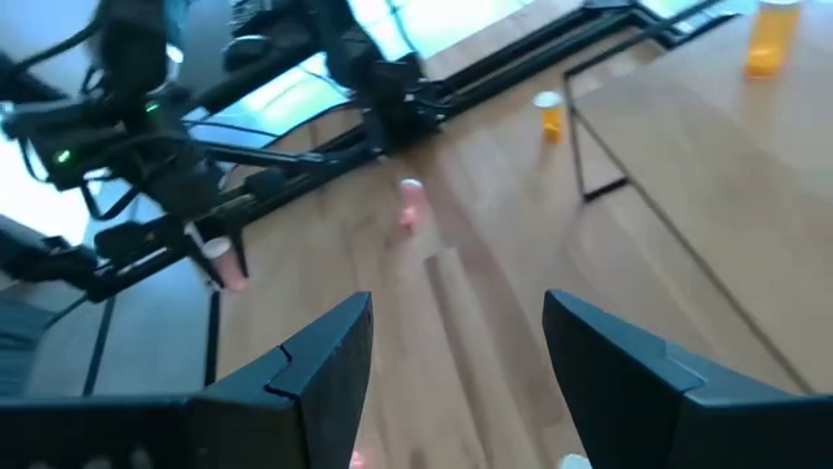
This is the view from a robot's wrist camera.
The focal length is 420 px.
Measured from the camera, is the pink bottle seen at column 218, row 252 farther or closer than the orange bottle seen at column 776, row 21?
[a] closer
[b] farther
[b]
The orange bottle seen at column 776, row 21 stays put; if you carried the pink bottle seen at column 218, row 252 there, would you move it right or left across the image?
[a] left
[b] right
[b]
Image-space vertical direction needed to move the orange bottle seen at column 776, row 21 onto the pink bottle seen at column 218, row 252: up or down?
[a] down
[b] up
[a]
